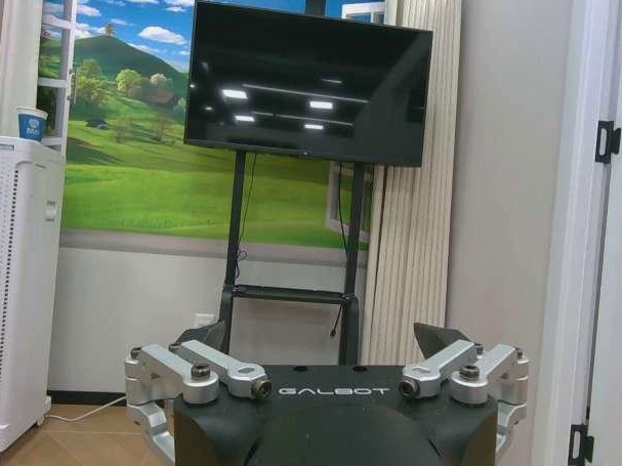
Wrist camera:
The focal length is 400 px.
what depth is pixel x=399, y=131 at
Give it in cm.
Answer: 165.1 cm
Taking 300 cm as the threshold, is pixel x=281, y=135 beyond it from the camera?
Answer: no
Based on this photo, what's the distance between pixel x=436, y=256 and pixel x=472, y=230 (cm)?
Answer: 19.6 cm
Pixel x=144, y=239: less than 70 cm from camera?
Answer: no
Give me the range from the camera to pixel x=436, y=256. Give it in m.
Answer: 1.791 m
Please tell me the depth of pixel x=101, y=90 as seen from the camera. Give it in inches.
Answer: 67.3 in
